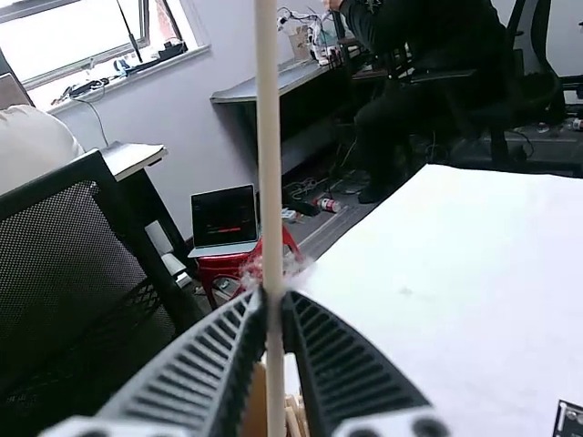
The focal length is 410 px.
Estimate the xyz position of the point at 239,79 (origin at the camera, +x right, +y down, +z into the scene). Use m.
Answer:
(-0.294, -0.767, 2.266)

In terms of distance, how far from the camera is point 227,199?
136.4cm

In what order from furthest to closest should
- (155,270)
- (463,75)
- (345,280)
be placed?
(463,75) > (155,270) > (345,280)

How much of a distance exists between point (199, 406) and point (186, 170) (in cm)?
215.5

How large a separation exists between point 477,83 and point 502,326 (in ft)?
4.630

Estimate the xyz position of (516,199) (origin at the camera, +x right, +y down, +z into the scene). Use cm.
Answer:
(31.6, -2.7, 58.4)

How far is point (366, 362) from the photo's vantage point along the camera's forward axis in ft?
0.315

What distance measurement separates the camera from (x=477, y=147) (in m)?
2.105

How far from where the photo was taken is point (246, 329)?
10.9 centimetres

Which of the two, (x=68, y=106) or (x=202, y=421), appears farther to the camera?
(x=68, y=106)

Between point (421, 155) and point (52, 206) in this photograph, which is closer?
point (52, 206)

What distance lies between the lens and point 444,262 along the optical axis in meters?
0.526

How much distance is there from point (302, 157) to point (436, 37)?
4.075 ft

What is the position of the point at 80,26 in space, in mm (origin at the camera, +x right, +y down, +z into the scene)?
(-1000, -908, 1946)

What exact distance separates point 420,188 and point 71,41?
1920mm

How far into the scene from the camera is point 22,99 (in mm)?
1706

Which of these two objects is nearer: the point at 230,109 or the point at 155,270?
the point at 155,270

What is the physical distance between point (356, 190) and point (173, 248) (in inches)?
41.66

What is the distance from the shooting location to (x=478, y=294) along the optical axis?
0.462m

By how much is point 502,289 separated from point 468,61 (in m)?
1.338

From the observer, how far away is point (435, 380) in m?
0.391

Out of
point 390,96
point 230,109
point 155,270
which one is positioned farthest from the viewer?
point 230,109

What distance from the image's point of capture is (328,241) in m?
2.005
